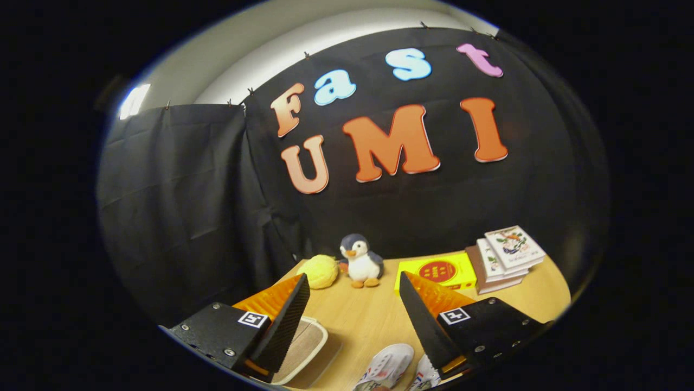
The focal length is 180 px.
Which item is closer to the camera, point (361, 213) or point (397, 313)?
point (397, 313)

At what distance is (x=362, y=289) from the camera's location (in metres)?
0.534

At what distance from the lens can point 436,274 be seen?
46.1 centimetres

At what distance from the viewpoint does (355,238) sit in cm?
57.5

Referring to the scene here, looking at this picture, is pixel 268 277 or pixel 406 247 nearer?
pixel 406 247

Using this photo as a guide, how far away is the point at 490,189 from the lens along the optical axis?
1.807ft

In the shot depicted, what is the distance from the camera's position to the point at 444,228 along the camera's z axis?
0.675 metres

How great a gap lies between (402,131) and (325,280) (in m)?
0.710

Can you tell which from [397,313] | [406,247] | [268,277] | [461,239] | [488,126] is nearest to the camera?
[397,313]

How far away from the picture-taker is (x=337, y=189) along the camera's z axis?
33.35 inches

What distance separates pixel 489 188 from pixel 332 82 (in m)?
0.893

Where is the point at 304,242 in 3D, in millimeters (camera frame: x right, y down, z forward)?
(-311, 289, 1079)

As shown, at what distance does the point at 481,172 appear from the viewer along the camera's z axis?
0.552 meters

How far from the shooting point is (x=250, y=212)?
966mm

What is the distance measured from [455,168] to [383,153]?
0.986 feet

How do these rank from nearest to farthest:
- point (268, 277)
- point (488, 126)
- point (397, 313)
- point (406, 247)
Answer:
point (397, 313)
point (488, 126)
point (406, 247)
point (268, 277)

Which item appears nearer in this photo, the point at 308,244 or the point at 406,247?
the point at 406,247

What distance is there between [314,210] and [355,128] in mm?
526

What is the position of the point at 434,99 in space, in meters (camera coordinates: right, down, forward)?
(0.319, -0.467, 0.536)

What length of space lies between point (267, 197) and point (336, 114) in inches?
28.19

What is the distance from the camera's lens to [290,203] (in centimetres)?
102.0

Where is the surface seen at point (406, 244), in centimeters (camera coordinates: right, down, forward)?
(24.5, 21.8, 76.7)

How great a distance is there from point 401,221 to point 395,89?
0.657 m
